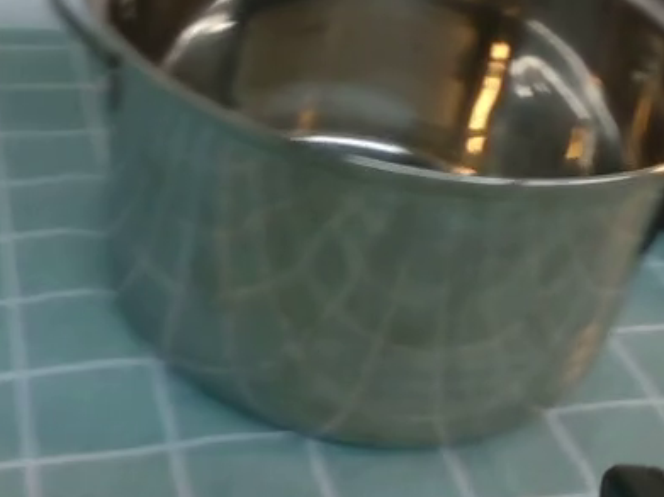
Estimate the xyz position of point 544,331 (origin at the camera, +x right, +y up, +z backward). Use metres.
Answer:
(0.072, -0.028, -0.352)

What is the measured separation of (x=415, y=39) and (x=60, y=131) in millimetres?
186

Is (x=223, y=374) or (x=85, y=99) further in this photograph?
(x=85, y=99)

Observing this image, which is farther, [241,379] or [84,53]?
[84,53]

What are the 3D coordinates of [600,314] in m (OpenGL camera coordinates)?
(0.093, -0.023, -0.363)

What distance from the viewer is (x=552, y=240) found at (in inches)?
12.48

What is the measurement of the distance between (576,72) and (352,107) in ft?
0.367

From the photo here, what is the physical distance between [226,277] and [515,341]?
100 mm

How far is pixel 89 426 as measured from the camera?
0.370m

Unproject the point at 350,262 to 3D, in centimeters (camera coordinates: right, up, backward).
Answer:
(0.6, -0.4, -32.0)

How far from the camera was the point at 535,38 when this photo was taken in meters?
0.481

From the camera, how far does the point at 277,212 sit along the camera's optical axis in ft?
1.042

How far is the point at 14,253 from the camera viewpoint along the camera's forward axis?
441mm

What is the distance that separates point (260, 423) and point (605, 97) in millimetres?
210

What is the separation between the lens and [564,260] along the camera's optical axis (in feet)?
1.072

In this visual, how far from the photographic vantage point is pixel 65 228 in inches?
18.16

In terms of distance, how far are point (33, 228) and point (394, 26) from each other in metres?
0.197

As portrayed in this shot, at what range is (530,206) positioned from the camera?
30.3 cm

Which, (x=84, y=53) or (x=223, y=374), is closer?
(x=223, y=374)

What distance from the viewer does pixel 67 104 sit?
54.7 centimetres

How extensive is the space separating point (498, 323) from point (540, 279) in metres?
0.022
